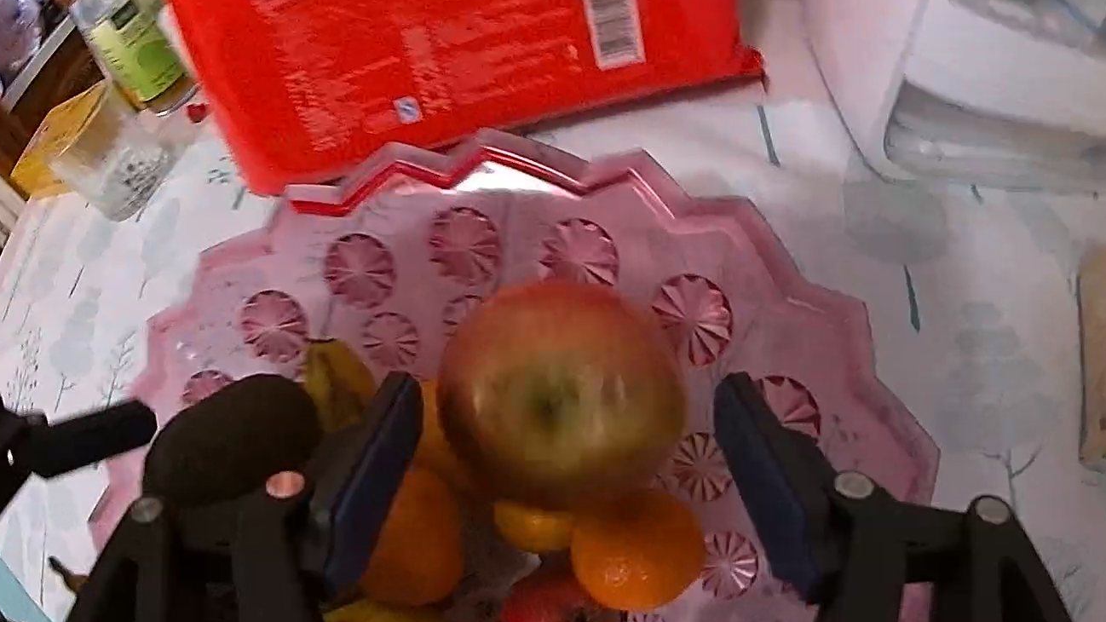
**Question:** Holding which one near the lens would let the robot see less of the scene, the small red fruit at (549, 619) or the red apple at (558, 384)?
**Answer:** the red apple

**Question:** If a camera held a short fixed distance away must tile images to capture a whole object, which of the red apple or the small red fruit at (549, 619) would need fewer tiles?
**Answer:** the small red fruit

